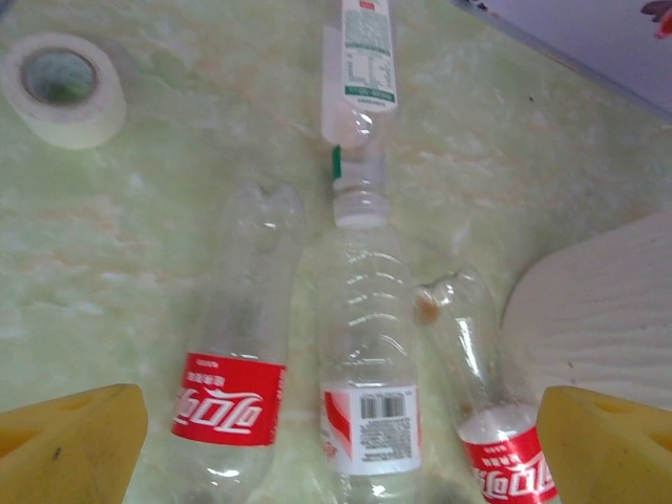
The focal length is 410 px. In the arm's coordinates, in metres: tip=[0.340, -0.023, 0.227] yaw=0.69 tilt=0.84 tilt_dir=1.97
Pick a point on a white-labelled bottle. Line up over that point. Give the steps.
White-labelled bottle: pixel (368, 357)
Spot straight below the gripper: (258, 374)
Offset right in the image: about 0.067 m
Offset up in the image: about 0.011 m
Image right, in the arm's axes = (cos(yaw), sin(yaw)) = (cos(0.69), sin(0.69)) = (0.771, 0.637)
Image up, in the arm's axes = (-sin(yaw), cos(yaw)) = (-0.637, 0.771)
Move = offset right * image right + offset up * image up = 0.067 * (0.771, 0.637) + 0.011 * (-0.637, 0.771) = (0.045, 0.051) m
New position = tip + move = (0.340, -0.023) + (0.045, 0.051) = (0.385, 0.028) m
Length of the move = sqrt(0.045^2 + 0.051^2) = 0.068 m
Lined up before moving (within 0.02 m)? 0.068 >= 0.02, so no
